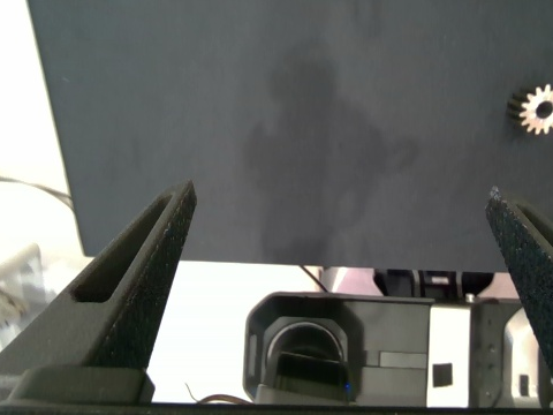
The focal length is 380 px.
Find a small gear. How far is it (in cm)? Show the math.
Location: (538, 107)
Edges: (534, 90), (548, 133)
Apparent span = sqrt((548 - 534)^2 + (133 - 90)^2) = 45 px
Actual span ≈ 4.0 cm
Depth = focal length * actual span / apparent span = 380 * 4.0 / 45 = 33.8 cm
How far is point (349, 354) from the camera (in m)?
0.469
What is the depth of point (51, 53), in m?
0.332
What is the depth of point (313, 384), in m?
0.323
